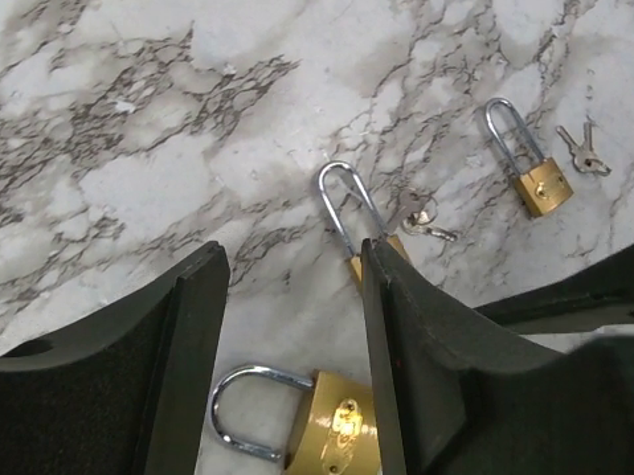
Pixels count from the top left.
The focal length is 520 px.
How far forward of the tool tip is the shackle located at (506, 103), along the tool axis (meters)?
Approximately 0.155 m.
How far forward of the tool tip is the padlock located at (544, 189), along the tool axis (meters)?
Approximately 0.107 m.
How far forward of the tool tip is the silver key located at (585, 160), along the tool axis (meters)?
Approximately 0.138 m.
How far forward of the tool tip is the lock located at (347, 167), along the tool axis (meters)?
Approximately 0.098 m.
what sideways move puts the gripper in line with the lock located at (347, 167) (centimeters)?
I'd say 2.3 cm right.
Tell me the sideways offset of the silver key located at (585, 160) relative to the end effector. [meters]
Something like 0.176 m right.
